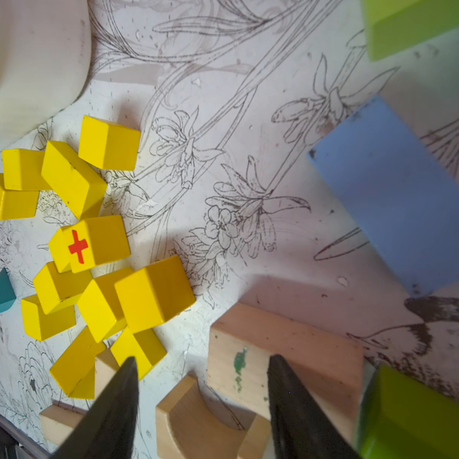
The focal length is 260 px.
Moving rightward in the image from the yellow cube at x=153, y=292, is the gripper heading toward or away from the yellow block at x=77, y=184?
away from
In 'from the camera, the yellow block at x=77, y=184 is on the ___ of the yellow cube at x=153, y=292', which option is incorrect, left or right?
right
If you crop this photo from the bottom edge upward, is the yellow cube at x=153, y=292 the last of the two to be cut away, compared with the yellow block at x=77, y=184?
no
